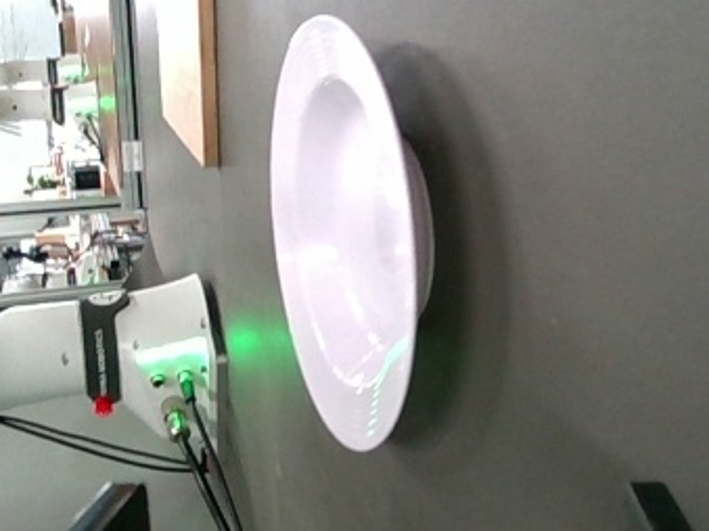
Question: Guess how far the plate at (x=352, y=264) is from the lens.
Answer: About 46.1 cm from the camera.

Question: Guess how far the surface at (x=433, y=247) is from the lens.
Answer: About 37.0 cm from the camera.

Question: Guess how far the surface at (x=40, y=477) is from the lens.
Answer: About 103.8 cm from the camera.

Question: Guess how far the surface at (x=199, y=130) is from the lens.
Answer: About 86.1 cm from the camera.

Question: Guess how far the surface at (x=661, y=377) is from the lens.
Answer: About 23.5 cm from the camera.

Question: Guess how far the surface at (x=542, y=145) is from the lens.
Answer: About 28.1 cm from the camera.

